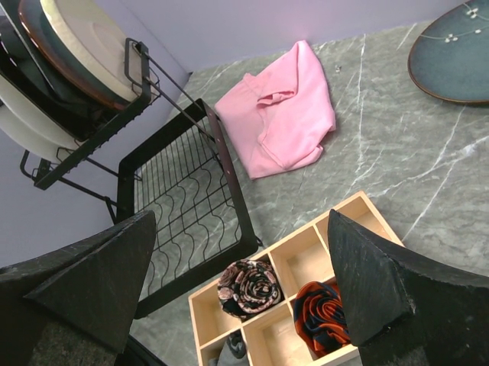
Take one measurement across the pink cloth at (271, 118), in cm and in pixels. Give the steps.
Physical span ≈ 22.3 cm
Opposite edges: (231, 139), (328, 90)
Span in pixels = √((328 − 231)² + (139 − 90)²) = 109 px
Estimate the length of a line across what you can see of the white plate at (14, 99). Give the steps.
Physical span ≈ 2.9 cm
Opposite edges: (27, 125), (40, 110)
Span in pixels = √((40 − 27)² + (125 − 110)²) = 20 px
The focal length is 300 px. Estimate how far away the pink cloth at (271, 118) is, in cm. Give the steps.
Depth = focal length × physical span / span in pixels = 300 × 22.3 / 109 = 61.4 cm
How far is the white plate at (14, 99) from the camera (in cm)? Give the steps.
Depth = focal length × physical span / span in pixels = 300 × 2.9 / 20 = 43.5 cm
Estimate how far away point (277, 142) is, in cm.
56.2
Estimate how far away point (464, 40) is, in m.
0.47
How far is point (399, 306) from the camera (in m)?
0.07
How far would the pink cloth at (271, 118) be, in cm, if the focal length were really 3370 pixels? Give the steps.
Depth = focal length × physical span / span in pixels = 3370 × 22.3 / 109 = 689.5 cm
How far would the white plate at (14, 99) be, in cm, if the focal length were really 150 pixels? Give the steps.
Depth = focal length × physical span / span in pixels = 150 × 2.9 / 20 = 21.8 cm
